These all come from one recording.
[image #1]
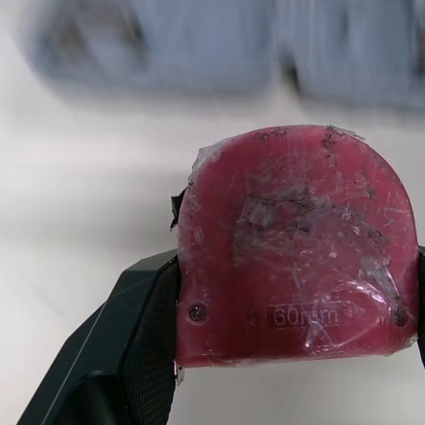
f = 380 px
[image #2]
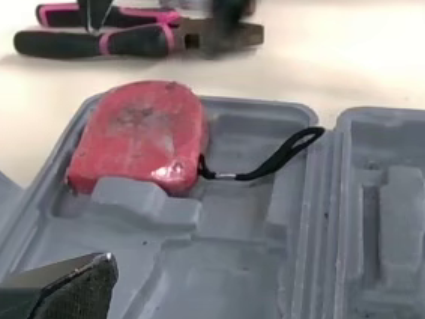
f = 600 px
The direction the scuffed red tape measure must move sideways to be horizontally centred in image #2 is right.
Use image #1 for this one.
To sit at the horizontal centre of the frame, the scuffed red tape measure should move left.
